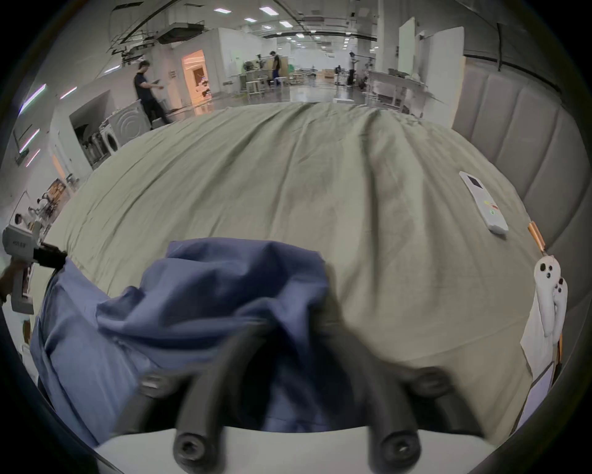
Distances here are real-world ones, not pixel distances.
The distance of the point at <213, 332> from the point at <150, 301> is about 54 mm.
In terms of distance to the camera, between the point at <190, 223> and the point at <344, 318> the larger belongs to the point at <190, 223>.
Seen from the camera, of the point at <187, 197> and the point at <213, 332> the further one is the point at <187, 197>.
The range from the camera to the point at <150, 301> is 88 mm.
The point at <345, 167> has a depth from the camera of 215 mm.
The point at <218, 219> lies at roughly 169 mm from the camera.
